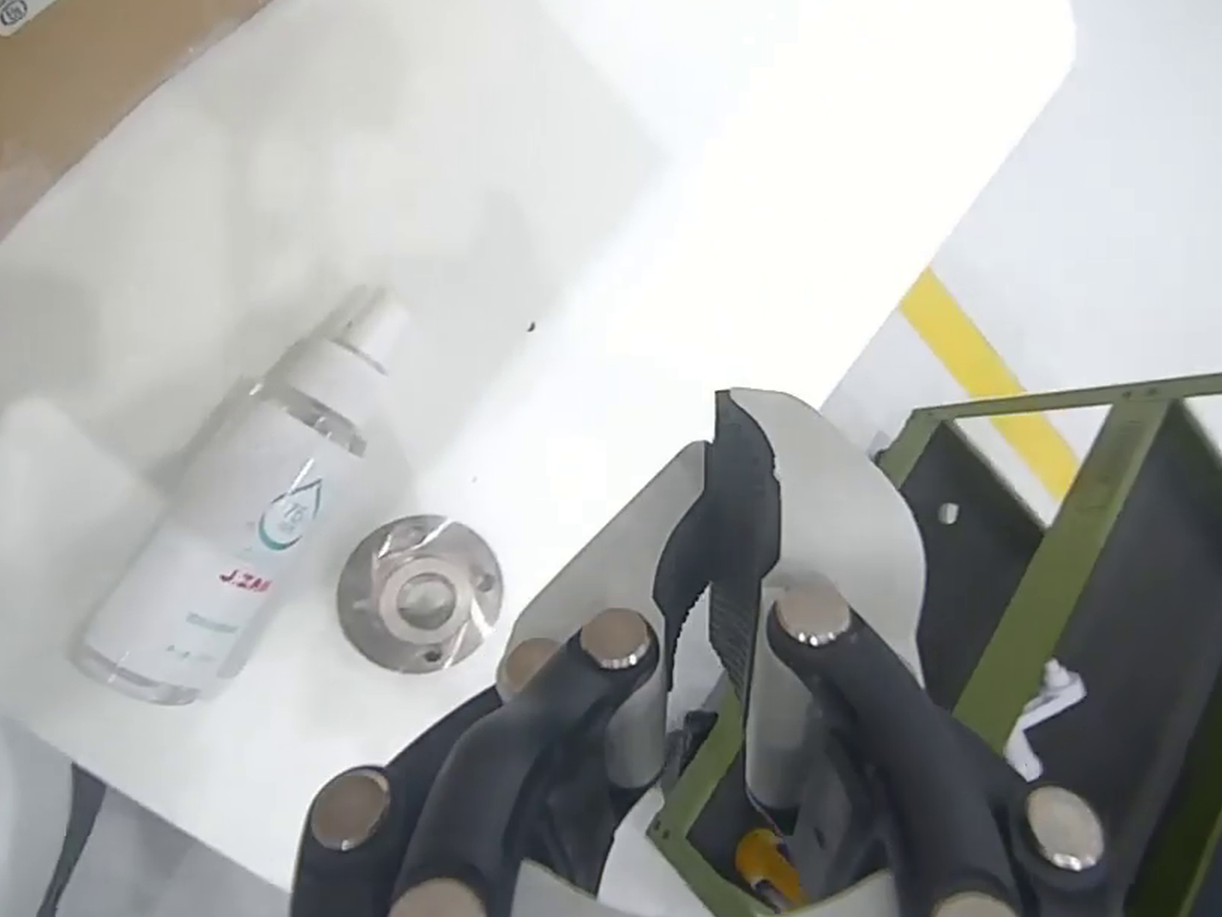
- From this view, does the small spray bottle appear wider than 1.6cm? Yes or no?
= yes
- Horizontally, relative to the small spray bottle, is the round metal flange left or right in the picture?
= right
